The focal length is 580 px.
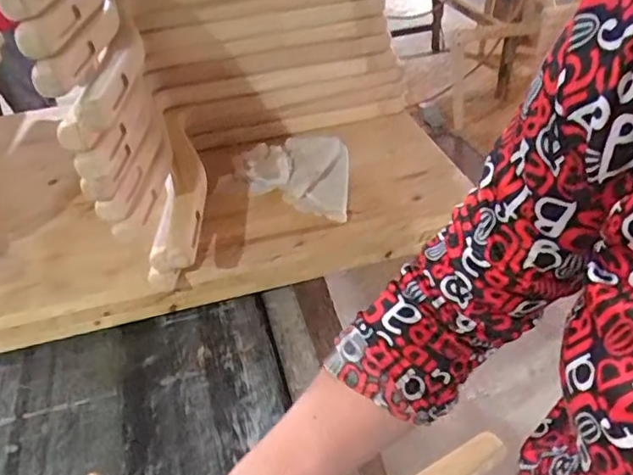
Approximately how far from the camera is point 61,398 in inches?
28.73

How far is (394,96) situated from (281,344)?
1.797 feet

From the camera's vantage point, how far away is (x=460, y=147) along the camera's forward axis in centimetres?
261.8

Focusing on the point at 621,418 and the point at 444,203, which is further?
the point at 444,203

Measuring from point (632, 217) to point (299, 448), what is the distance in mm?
274

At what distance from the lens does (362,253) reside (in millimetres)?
858

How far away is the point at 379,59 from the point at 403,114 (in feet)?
0.39

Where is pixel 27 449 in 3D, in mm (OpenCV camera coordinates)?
(-339, 248, 674)

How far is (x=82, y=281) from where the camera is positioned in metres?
0.78

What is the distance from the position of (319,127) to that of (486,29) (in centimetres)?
193.1

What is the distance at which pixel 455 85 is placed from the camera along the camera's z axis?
268.2 cm

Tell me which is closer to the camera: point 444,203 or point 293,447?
point 293,447

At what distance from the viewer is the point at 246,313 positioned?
0.83 metres

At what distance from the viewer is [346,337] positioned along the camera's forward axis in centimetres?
41.9

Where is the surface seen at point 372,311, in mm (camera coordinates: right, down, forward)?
(41, 54, 422)

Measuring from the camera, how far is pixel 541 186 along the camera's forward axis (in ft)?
0.97

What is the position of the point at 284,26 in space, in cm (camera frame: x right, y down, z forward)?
(-5.1, -33.5, 92.9)

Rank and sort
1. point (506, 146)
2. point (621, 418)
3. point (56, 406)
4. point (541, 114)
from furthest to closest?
point (56, 406) > point (506, 146) > point (541, 114) > point (621, 418)

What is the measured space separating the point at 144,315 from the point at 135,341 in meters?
0.04

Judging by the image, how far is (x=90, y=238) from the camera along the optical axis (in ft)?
2.78

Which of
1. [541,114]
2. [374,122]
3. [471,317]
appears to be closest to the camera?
[541,114]

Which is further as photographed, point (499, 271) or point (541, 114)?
point (499, 271)

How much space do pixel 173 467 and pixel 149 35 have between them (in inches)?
25.05
